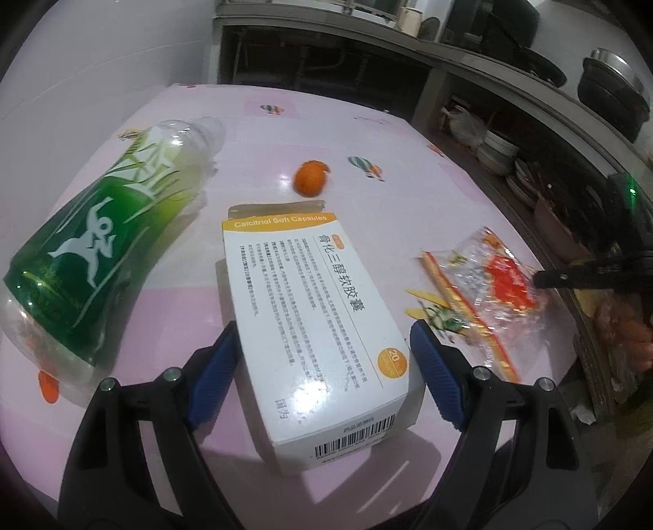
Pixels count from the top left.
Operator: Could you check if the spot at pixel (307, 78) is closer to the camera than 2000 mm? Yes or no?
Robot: yes
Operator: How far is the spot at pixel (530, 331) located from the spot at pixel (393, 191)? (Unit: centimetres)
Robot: 20.1 cm
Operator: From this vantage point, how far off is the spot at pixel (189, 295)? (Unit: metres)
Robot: 0.130 m
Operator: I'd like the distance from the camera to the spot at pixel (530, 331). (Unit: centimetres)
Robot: 16.7 cm
